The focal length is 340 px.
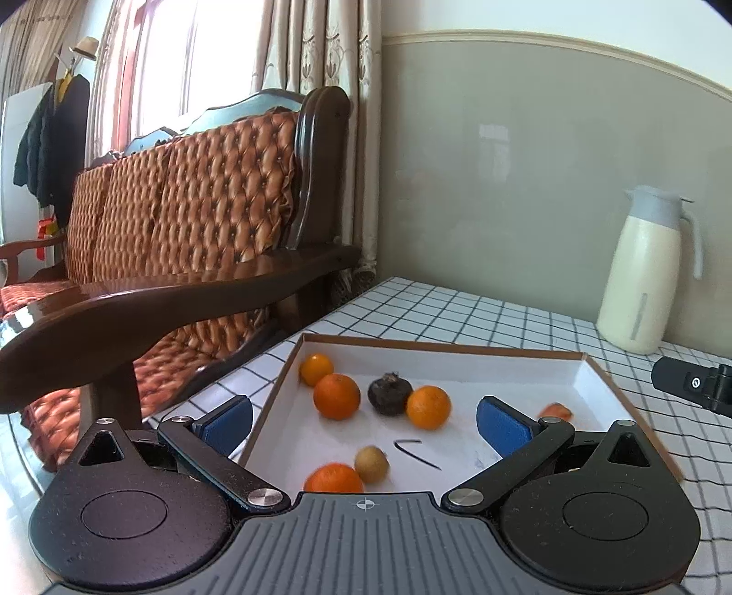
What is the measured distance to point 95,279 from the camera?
3.257 feet

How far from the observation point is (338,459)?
25.8 cm

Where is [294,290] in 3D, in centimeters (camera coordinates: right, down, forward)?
(-11.3, -4.1, 52.9)

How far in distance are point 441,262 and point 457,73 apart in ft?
1.360

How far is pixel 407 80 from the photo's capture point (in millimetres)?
606

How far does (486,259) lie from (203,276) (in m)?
0.521

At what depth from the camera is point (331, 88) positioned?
0.568m

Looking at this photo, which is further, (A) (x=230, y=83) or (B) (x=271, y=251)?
(A) (x=230, y=83)

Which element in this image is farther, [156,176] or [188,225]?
[156,176]

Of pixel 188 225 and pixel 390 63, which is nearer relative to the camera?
pixel 390 63

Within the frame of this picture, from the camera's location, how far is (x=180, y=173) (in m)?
0.745

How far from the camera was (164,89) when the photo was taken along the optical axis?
1.106 m

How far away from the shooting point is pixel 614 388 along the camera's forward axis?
283mm

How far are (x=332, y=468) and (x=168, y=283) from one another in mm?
281

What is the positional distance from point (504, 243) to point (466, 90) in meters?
0.328

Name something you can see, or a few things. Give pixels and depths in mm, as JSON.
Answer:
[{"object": "dark round fruit", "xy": [389, 393], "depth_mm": 305}, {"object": "cream thermos jug", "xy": [645, 270], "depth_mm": 401}, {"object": "small brownish fruit", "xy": [372, 464], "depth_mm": 227}]

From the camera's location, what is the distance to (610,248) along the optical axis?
0.525m

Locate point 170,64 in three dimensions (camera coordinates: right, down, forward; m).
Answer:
(-0.891, -1.141, 1.043)
